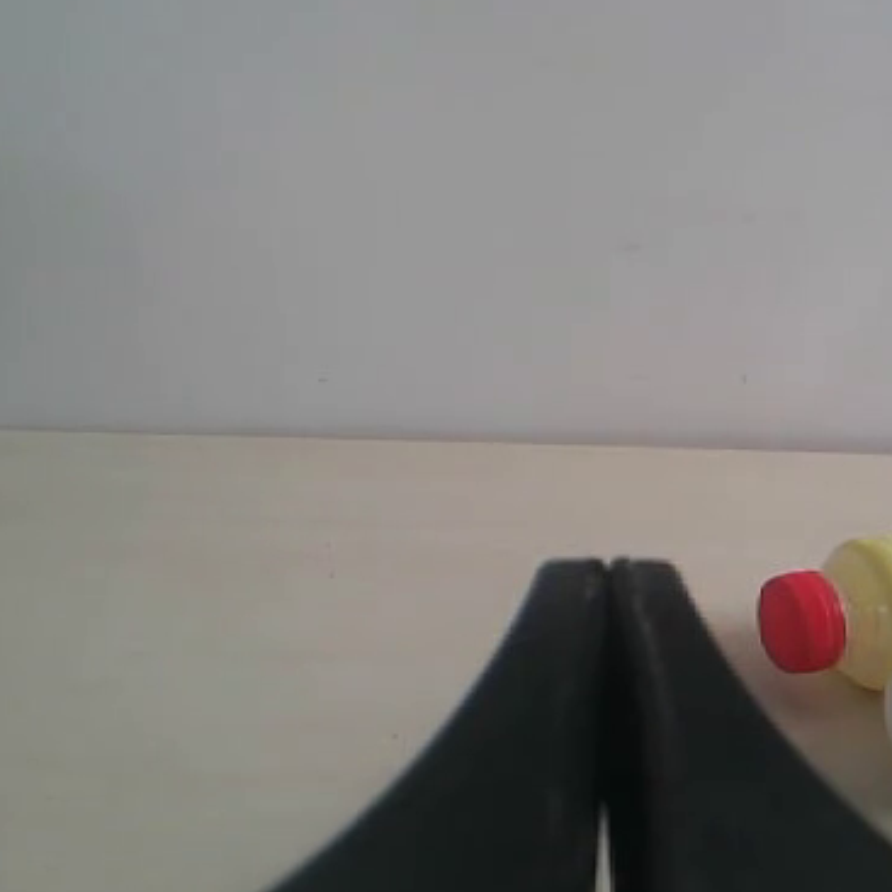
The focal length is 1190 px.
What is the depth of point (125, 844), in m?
0.40
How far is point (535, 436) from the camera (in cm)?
72.8
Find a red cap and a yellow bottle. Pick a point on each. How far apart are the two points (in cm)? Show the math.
Red cap: at (800, 620), depth ≈ 49.1 cm
Yellow bottle: at (888, 603), depth ≈ 48.9 cm
Difference in the image plane ≈ 3.6 cm
Depth difference = 49.1 − 48.9 = 0.2 cm
Total distance = √(difference in the image plane² + depth difference²) = √(3.6² + 0.2²) = 3.6 cm
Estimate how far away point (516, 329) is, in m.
0.70
